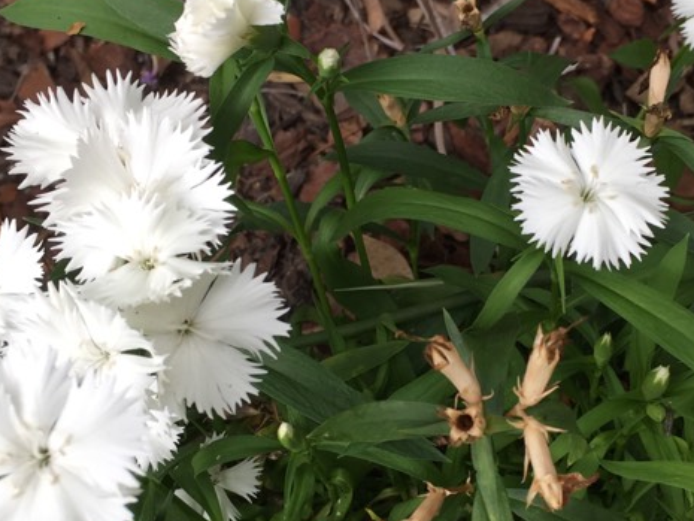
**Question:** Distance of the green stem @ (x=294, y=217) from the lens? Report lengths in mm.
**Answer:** about 321 millimetres

